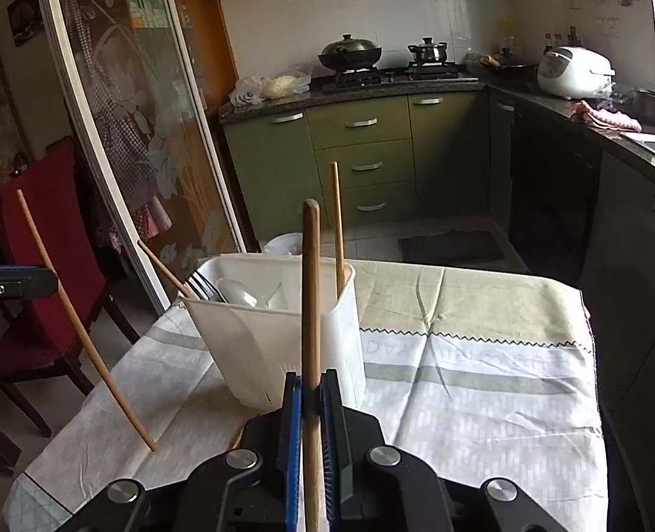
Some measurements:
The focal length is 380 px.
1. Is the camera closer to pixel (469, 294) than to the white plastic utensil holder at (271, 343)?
no
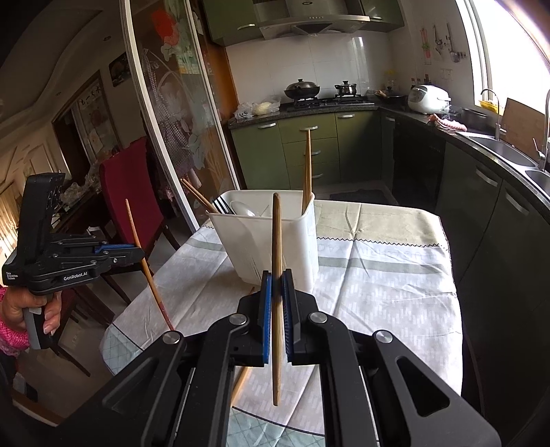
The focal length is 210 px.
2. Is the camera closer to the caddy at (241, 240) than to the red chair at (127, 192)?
yes
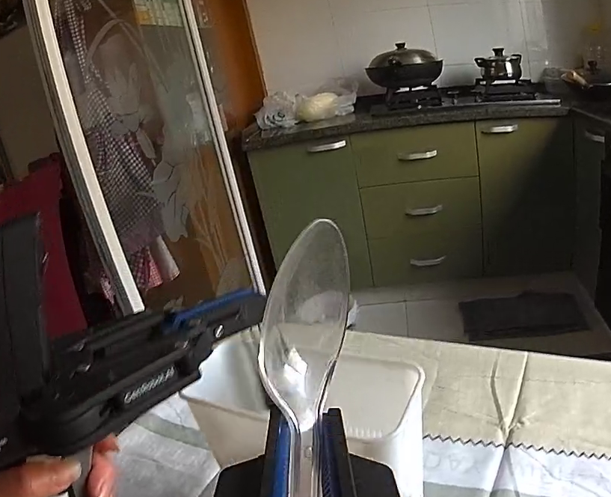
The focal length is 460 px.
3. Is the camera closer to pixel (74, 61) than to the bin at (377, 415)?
no
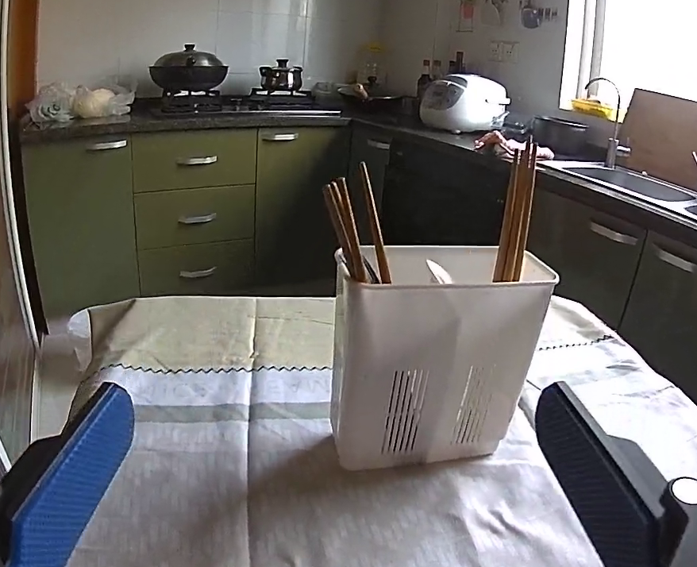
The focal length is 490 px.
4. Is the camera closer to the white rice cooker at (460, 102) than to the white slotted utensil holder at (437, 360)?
no
